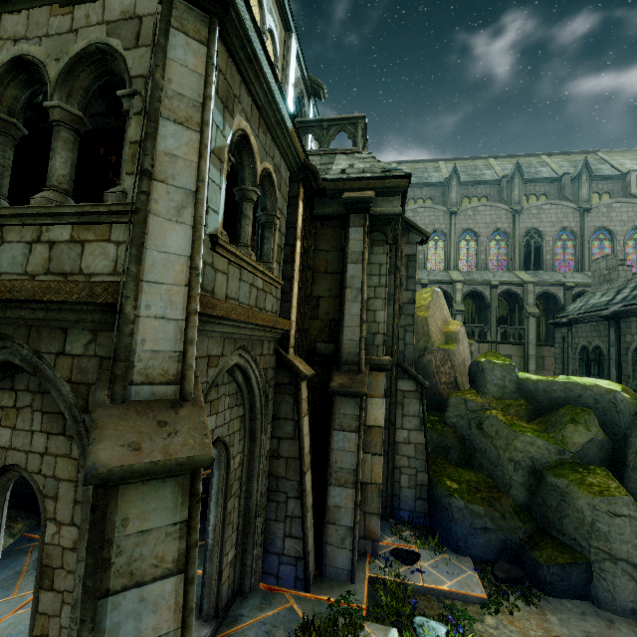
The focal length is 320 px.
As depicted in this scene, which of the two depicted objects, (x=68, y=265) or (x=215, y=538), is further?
(x=215, y=538)

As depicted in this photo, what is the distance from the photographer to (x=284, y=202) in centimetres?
646

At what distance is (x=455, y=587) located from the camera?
6.20 meters

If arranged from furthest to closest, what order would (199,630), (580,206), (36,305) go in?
(580,206)
(199,630)
(36,305)

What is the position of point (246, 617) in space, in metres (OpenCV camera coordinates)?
(-1.18, 4.89, 5.21)

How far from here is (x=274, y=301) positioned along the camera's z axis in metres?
6.11

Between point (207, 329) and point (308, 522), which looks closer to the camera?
point (207, 329)

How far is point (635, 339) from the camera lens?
13.6 meters

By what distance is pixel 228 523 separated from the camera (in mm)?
5258

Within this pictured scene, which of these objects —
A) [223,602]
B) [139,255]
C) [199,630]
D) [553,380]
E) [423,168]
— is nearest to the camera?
[139,255]

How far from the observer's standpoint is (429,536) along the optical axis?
24.5ft

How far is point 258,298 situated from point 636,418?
9679 mm

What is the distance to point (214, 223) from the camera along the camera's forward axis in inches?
153

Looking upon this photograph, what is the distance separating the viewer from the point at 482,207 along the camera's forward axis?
1297 inches

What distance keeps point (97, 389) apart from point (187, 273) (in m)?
1.20

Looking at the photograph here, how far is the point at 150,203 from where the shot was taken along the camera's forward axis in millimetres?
2734

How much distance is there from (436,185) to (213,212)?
3932 centimetres

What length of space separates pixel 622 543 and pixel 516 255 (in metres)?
30.7

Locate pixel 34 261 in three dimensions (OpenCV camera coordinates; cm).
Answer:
(-290, -58, 325)

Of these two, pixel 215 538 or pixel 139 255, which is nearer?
pixel 139 255

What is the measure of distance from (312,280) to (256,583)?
6180 millimetres

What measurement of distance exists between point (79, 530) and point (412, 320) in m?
7.94

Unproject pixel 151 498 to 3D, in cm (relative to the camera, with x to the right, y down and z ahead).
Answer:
(-125, 134, 238)
